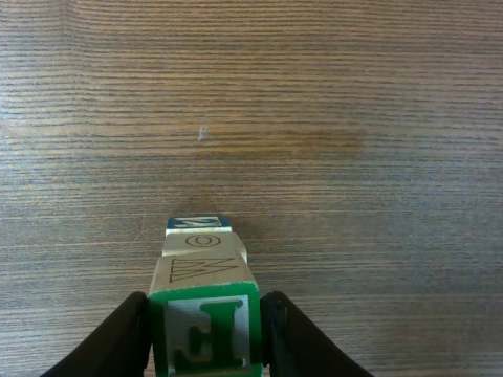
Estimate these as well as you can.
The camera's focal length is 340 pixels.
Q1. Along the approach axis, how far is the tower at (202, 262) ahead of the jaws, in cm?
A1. 1.8 centimeters.

